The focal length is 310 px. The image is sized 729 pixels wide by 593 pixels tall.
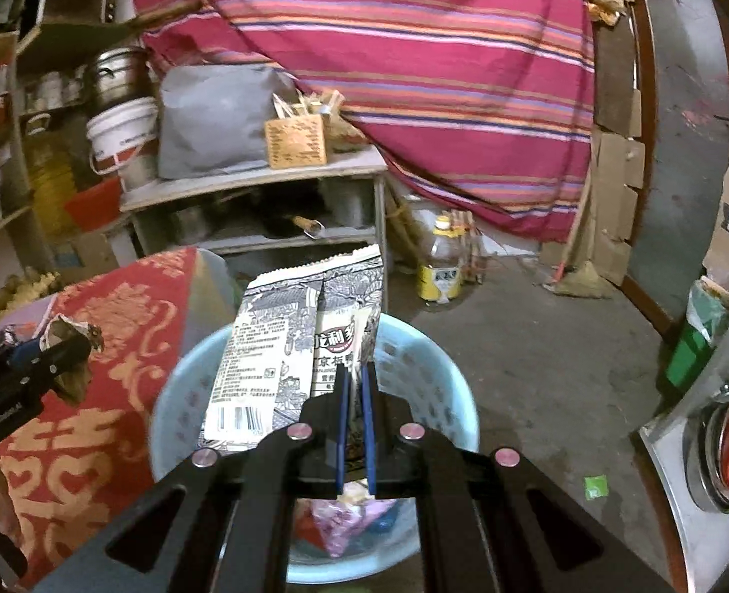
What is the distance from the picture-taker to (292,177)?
684 mm

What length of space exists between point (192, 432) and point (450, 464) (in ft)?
0.823

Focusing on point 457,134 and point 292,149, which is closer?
point 292,149

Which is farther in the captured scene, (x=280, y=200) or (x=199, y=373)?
(x=280, y=200)

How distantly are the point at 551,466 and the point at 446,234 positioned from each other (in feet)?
2.517

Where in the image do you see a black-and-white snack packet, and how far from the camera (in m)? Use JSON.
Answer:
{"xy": [297, 348], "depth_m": 0.139}

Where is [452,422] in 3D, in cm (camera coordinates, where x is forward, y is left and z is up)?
(22.1, -7.0, -9.9)

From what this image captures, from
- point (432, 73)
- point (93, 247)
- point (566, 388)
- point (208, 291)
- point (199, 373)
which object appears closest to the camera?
point (199, 373)

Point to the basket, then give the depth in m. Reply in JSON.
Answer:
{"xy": [422, 363], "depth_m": 0.270}

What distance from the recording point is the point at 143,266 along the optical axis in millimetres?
450

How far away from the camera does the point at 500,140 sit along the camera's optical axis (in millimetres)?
971

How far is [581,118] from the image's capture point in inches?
35.82

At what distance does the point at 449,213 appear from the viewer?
105.2 cm

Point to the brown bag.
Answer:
(74, 384)

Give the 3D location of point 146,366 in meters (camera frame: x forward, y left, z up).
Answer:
(0.259, 0.228, -0.075)

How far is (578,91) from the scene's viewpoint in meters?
0.828

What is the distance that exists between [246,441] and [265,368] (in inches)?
1.40

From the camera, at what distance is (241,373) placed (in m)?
0.137

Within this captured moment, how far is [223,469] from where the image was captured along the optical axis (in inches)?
2.45

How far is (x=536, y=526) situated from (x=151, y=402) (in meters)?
0.298
